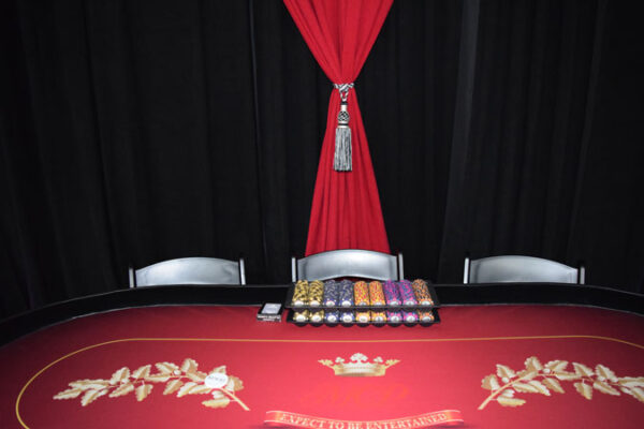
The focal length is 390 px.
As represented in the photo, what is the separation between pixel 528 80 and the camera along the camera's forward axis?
266 cm

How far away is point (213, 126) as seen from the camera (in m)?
2.75

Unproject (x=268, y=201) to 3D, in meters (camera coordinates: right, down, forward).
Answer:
(-0.37, -0.09, 2.74)

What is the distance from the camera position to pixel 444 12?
263 centimetres

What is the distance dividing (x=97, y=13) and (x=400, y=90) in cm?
202

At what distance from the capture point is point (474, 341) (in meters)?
1.18

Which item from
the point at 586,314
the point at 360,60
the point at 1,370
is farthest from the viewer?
the point at 360,60

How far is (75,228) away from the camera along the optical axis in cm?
271

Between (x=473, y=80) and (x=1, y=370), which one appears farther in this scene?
(x=473, y=80)

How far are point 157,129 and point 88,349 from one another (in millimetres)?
1885

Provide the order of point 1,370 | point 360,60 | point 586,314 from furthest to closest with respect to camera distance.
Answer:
point 360,60
point 586,314
point 1,370

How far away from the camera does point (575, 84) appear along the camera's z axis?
265 centimetres

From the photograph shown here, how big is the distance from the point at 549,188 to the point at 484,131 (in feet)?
2.02

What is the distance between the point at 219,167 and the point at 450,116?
1666 mm

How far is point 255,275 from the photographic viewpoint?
2.94 m

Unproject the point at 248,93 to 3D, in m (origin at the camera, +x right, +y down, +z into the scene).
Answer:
(-0.50, -0.82, 2.66)

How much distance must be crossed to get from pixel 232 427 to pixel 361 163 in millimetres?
2022

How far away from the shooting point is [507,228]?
2834 millimetres

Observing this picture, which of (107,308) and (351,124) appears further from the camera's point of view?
(351,124)

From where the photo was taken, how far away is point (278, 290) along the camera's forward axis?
1.47 metres

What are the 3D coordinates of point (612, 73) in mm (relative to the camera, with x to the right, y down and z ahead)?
(1925, -936, 2609)

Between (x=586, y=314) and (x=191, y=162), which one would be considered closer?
(x=586, y=314)

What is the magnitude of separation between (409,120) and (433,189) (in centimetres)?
52
